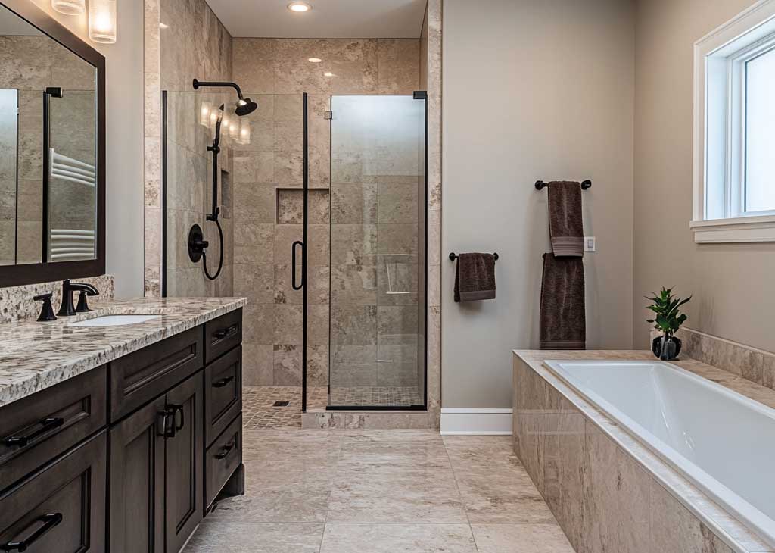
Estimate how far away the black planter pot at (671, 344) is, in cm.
311.1
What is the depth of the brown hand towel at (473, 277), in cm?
371.3
